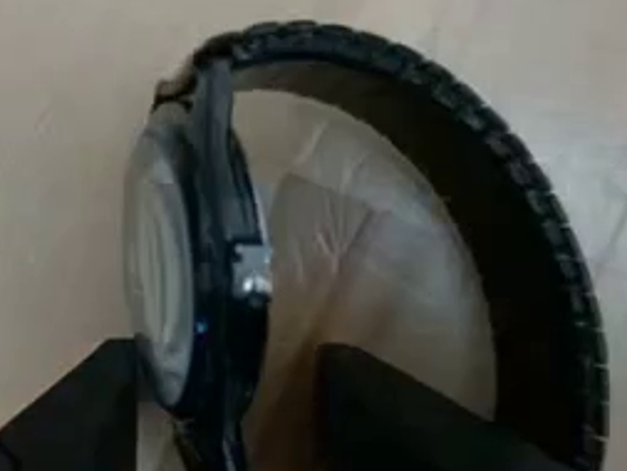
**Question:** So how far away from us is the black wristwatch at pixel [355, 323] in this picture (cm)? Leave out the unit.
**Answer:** 11.0

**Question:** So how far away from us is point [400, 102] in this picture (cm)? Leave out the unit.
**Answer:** 10.1

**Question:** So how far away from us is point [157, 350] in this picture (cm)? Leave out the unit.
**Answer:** 8.8

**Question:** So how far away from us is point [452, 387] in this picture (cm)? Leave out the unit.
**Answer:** 11.1

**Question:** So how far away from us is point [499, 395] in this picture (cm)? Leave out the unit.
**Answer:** 11.0

